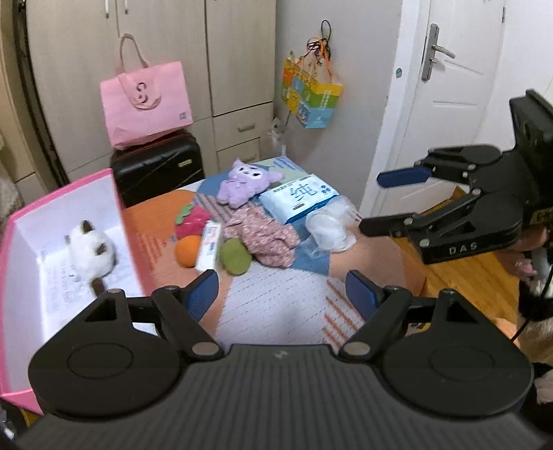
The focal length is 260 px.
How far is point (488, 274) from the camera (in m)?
1.075
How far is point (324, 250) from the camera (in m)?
0.362
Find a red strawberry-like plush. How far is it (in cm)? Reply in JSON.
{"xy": [194, 222], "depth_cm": 35.4}
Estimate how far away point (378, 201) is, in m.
1.046
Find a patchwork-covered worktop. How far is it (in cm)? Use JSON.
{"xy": [277, 312], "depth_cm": 29.3}
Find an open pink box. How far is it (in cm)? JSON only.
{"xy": [109, 209], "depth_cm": 34.7}
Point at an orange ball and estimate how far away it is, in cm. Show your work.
Position in the image: (188, 249)
Edges: (184, 268), (189, 235)
Span in pixels = √((189 − 184)² + (268 − 235)²) = 33 px
Physical span ≈ 4.4 cm
Distance from the camera = focal length × physical span / span in pixels = 260 × 4.4 / 33 = 34.7 cm
